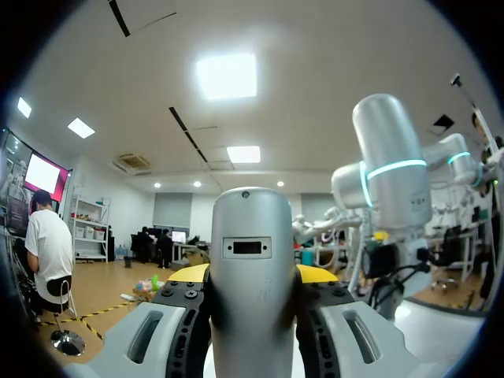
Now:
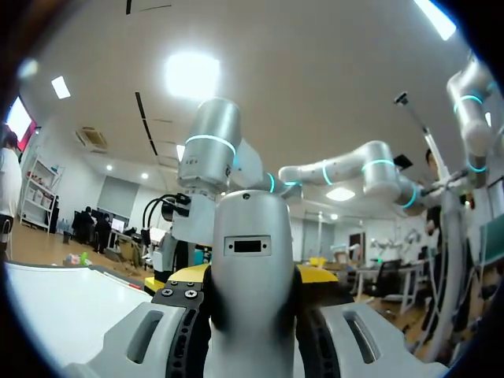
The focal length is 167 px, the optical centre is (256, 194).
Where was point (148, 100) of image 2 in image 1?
[185, 112]
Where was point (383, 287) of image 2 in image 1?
[446, 255]
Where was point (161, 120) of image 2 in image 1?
[204, 127]
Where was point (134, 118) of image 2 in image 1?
[174, 132]
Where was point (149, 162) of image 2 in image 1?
[199, 170]
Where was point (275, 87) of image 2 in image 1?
[317, 70]
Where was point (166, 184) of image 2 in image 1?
[221, 187]
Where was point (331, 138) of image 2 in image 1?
hidden
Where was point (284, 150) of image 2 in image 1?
[337, 130]
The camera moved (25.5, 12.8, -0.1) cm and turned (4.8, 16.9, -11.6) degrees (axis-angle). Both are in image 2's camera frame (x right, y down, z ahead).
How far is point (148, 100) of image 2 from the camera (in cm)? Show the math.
Match in image 1: (185, 112)
Lens distortion: too large to triangulate
Estimated depth ≈ 173.3 cm
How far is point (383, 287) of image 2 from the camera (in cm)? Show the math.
Match in image 1: (446, 255)
Lens distortion: too large to triangulate
Estimated depth ≈ 160.8 cm
